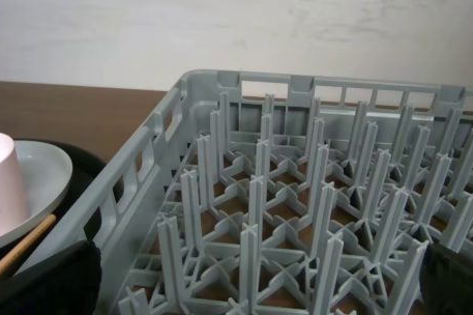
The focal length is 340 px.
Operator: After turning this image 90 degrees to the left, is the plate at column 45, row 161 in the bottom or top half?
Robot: Bottom
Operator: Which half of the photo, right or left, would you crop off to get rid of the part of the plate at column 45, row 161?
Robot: Left
